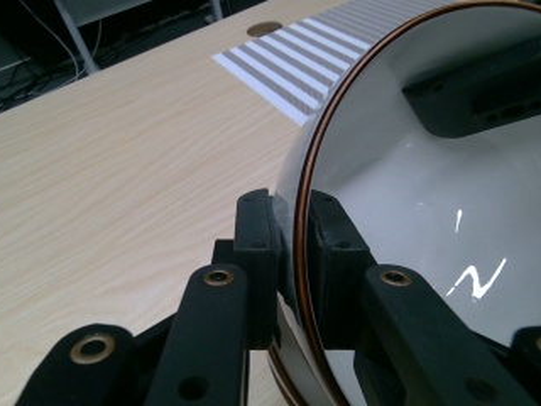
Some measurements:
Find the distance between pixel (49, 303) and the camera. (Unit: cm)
24.4
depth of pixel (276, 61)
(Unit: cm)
43.2
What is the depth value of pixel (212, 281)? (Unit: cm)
6.8
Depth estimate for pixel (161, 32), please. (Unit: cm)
213.7
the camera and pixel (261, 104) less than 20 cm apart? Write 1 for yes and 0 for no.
0
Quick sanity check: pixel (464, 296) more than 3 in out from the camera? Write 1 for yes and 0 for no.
1
